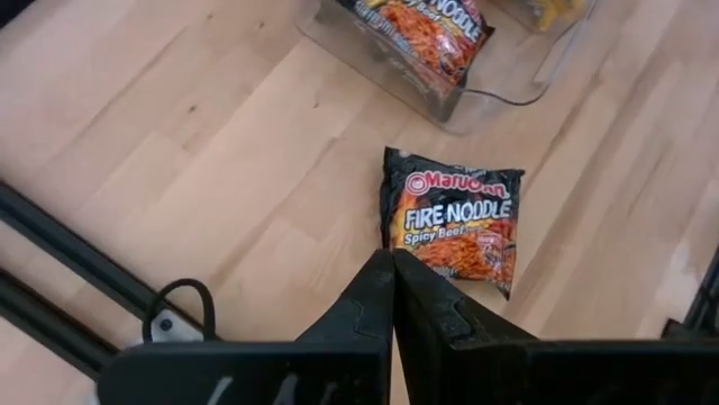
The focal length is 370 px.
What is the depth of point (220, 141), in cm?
34.1
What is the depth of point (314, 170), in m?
0.352
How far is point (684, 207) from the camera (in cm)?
41.6
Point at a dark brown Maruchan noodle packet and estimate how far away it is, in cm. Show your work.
Location: (447, 204)
Edges: (381, 211), (516, 234)
Size in the image = sqrt((516 - 381)^2 + (234 - 211)^2) = 137 px
Actual size: about 13.1 cm
Distance from the camera = focal length * actual size / size in the image = 370 * 13.1 / 137 = 35.4 cm
